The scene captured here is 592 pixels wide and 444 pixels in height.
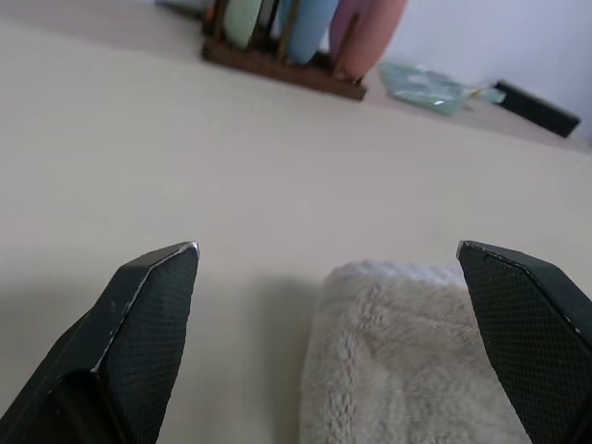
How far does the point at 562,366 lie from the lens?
64 mm

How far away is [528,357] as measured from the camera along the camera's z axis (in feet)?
0.240

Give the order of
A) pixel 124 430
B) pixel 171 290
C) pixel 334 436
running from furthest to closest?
1. pixel 334 436
2. pixel 171 290
3. pixel 124 430

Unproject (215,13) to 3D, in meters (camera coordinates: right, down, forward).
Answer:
(-0.095, -0.247, 0.445)

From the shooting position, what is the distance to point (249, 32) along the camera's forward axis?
41.2cm

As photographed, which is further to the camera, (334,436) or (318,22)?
(318,22)

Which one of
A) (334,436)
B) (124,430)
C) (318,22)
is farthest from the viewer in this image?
(318,22)

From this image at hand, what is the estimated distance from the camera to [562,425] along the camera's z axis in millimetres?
64

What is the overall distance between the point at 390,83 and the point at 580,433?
1.959 feet

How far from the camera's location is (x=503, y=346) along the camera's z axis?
0.269 feet

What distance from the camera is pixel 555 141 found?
73.7 cm

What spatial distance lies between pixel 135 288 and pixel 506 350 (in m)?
0.076

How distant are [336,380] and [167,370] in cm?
7.1

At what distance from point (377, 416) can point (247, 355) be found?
0.173 feet

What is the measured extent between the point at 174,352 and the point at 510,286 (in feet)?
0.240

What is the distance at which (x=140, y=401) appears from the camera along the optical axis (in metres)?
0.066

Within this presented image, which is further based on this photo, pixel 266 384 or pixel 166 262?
pixel 266 384

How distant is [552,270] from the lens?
0.245ft

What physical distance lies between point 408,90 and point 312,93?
0.195m

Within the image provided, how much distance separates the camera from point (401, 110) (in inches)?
20.96

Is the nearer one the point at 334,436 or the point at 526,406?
the point at 526,406

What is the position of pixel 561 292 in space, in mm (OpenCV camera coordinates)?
(48, 13, 69)

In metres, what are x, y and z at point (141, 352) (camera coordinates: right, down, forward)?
(-0.027, 0.023, 0.067)
